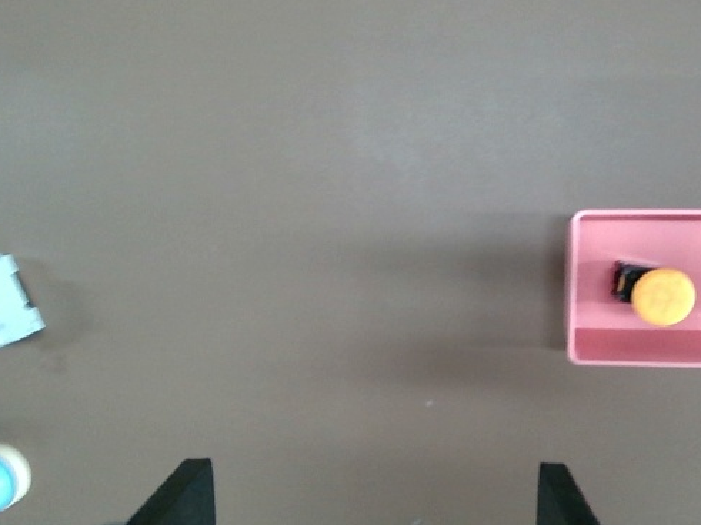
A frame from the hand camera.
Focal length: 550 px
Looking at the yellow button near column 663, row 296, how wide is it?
The yellow button near column 663, row 296 is approximately 1.5 inches in width.
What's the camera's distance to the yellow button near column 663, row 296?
Seen from the camera, the yellow button near column 663, row 296 lies at a depth of 14.1 inches.
